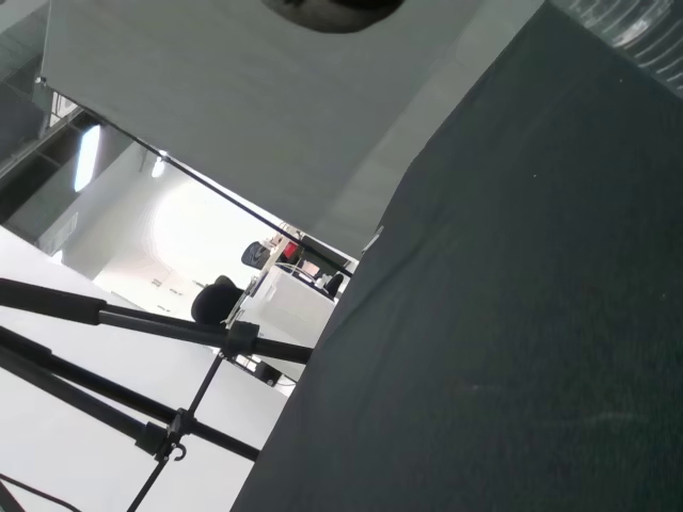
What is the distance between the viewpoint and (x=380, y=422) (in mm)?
349

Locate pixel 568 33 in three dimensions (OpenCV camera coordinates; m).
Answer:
(0.168, -0.168, 0.493)

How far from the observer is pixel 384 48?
1611 mm

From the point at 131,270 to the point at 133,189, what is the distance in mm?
773

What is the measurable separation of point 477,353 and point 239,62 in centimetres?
155.5

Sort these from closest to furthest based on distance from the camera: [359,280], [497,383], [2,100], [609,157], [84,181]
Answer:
1. [497,383]
2. [609,157]
3. [359,280]
4. [2,100]
5. [84,181]

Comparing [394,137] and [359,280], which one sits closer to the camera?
[359,280]

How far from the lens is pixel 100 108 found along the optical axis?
1890mm

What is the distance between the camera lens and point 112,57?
1738 millimetres

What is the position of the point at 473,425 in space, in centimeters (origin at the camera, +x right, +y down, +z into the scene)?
(4.9, 6.4, 24.9)

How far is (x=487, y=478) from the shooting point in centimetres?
21.7

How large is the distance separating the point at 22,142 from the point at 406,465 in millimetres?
6070

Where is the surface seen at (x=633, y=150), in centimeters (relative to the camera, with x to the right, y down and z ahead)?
(11.6, -4.3, 26.5)

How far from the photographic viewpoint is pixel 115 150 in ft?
19.92

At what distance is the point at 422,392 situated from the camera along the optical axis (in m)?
0.32

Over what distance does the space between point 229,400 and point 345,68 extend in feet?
4.56

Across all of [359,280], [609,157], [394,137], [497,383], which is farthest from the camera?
[394,137]

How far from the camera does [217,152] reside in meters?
1.96

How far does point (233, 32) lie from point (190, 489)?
1317 millimetres

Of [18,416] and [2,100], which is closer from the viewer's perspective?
[18,416]

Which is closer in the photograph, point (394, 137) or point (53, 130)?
point (394, 137)

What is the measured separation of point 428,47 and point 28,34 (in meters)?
4.65

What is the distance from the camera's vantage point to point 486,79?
0.72 meters
